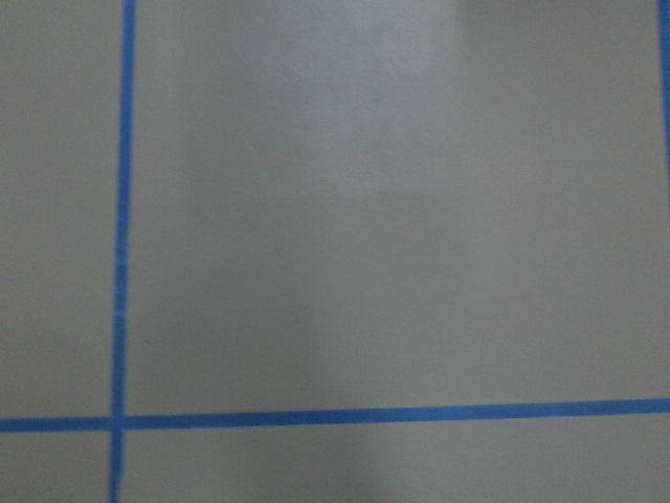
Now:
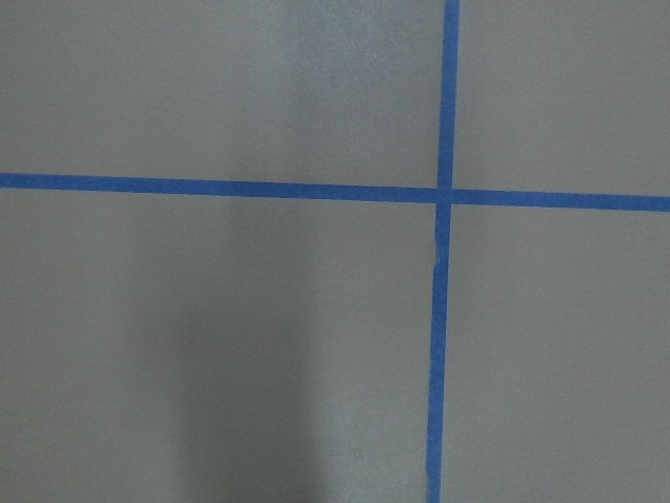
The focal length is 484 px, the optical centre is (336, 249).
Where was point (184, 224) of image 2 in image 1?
[469, 451]
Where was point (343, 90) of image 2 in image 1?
[606, 308]
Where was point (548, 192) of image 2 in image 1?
out of view
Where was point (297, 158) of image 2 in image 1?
[570, 377]
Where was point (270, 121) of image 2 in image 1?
[540, 343]
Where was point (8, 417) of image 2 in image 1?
out of view
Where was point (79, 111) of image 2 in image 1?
[355, 350]
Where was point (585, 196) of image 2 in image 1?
out of view
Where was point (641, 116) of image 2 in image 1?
out of view
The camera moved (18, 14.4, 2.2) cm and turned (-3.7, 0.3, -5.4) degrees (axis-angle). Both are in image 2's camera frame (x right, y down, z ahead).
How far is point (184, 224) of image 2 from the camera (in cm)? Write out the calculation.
Same point in image 1: (469, 451)
Lens distortion: small
Without the rotation = (469, 451) rotated by (3.7, -0.3, 5.4) degrees = (445, 426)
Parallax in x = 445 - 184 = 261 px
Pixels from centre = 445 - 336 = 109 px
Depth = (focal length · move right - pixels from centre · move ahead) / parallax = (484 · 18 - 109 · 2.2) / 261 = (8712 - 239.8) / 261 = 8472.2 / 261 = 32.5 cm
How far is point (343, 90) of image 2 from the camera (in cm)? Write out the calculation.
Same point in image 1: (606, 308)
Lens distortion: small
Without the rotation = (606, 308) rotated by (3.7, -0.3, 5.4) degrees = (595, 301)
Parallax in x = 595 - 343 = 252 px
Pixels from centre = 595 - 336 = 259 px
Depth = (focal length · move right - pixels from centre · move ahead) / parallax = (484 · 18 - 259 · 2.2) / 252 = (8712 - 569.8) / 252 = 8142.2 / 252 = 32.3 cm
